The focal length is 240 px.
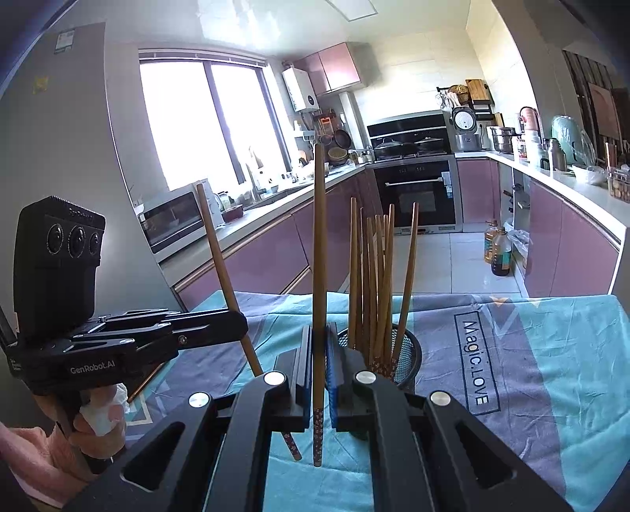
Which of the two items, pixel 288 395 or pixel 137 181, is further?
pixel 137 181

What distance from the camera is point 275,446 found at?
0.716 feet

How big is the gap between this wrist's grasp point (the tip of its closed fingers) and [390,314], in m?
0.104

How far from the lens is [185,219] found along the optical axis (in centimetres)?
89.8

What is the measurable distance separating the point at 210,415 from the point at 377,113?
3046mm

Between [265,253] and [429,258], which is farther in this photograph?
[429,258]

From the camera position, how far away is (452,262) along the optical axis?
5.710 ft

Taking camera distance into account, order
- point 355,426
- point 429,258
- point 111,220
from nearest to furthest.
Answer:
point 355,426 → point 111,220 → point 429,258

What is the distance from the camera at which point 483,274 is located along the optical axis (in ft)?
4.825

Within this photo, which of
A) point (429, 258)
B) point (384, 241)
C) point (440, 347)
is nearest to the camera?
point (384, 241)

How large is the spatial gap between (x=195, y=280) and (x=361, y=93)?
2.780 metres

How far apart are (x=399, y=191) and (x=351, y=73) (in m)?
1.453

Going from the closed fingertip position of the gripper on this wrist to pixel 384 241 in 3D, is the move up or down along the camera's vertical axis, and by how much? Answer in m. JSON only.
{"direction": "up", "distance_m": 0.067}

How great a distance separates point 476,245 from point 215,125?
2.432 metres

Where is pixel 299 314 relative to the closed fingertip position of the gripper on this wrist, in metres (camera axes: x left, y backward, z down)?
(0.032, -0.293, 0.037)

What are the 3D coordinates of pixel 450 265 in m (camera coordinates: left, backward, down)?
(-1.058, -1.708, -0.056)

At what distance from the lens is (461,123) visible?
5.884ft

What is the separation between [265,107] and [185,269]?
2.141 meters

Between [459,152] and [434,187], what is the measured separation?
1.491 ft

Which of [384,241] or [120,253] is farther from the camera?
[120,253]

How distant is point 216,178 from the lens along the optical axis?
1.597 m

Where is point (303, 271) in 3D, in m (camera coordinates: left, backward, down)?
(0.068, -1.303, -0.004)

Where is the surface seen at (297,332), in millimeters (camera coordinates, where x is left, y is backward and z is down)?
(30, -385, 97)

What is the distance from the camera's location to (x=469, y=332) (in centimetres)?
27.7

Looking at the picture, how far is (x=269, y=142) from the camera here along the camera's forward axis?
2126 millimetres

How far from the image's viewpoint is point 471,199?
1.894 meters

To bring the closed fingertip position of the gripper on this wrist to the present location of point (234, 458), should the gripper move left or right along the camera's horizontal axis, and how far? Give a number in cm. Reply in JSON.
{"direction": "left", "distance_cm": 2.2}
